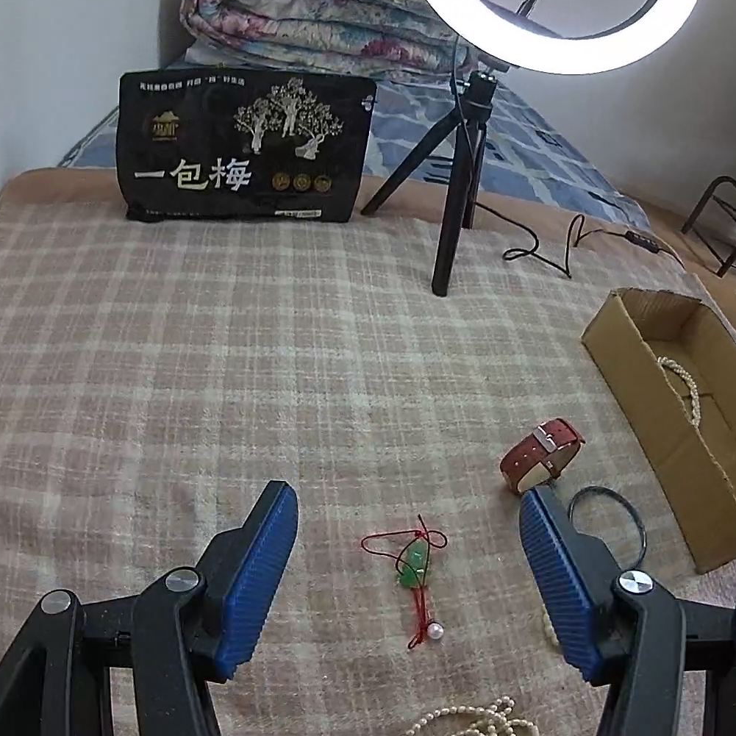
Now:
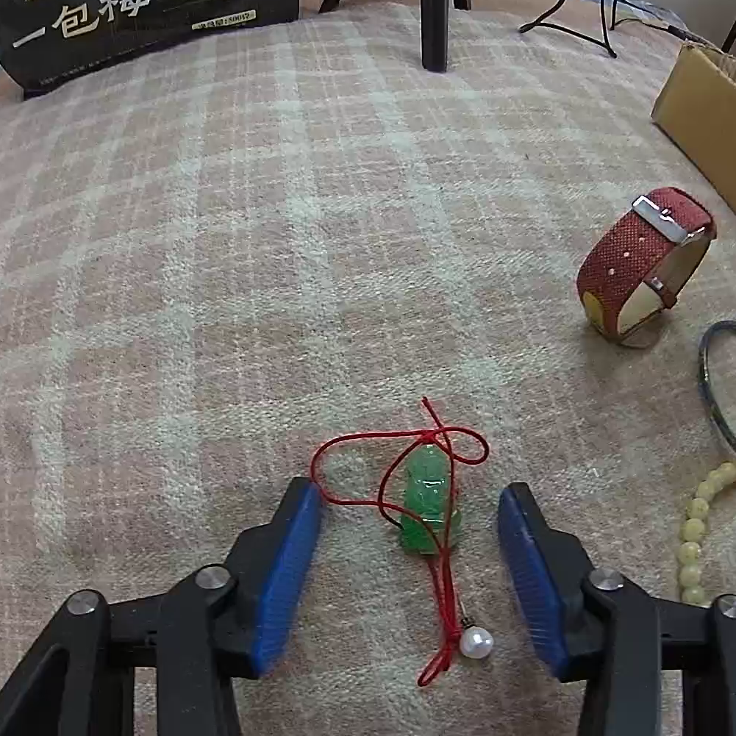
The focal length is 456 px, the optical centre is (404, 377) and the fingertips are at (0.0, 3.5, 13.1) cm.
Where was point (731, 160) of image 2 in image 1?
[625, 377]
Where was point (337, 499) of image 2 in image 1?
[373, 557]
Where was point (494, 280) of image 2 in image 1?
[458, 457]
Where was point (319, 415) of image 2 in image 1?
[365, 516]
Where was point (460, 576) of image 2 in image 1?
[428, 600]
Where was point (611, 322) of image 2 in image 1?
[515, 486]
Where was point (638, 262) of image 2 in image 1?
[530, 460]
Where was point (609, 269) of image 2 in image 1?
[515, 462]
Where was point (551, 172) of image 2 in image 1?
[500, 389]
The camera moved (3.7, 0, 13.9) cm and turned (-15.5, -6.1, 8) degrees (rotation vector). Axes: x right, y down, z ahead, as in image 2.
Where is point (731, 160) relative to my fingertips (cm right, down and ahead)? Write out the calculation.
In image 1: (625, 377)
Lens distortion: too large to triangulate
Estimated depth ≈ 18.3 cm
Right of the camera ≈ 18.2 cm
Down from the camera ≈ -12.1 cm
Offset = (right, down, depth) − fingertips = (18.2, -12.1, 18.3) − (0.0, 3.5, 13.1) = (18.2, -15.6, 5.2) cm
Would the fingertips close on that exact spot? no
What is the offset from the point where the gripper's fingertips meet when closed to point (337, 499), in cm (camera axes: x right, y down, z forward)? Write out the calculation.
In image 1: (373, 557)
Lens distortion: small
With the camera's turn undone = (373, 557) rotated by (15.5, 6.1, -8) degrees = (438, 425)
Parallax in x = 438 − 337 = 101 px
Pixels from centre = 438 − 404 = 34 px
Depth = (focal length × move right − pixels from centre × move ahead) ÷ parallax = (456 × 3.7 − 34 × 13.9) ÷ 101 = (1687.2 − 472.6) ÷ 101 = 1214.6 ÷ 101 = 12.0 cm
Right of the camera ≈ -1.8 cm
Down from the camera ≈ 3.4 cm
Offset = (right, down, depth) − fingertips = (-1.8, 3.4, 12.0) − (0.0, 3.5, 13.1) = (-1.8, -0.1, -1.1) cm
Would the fingertips close on that exact spot? yes
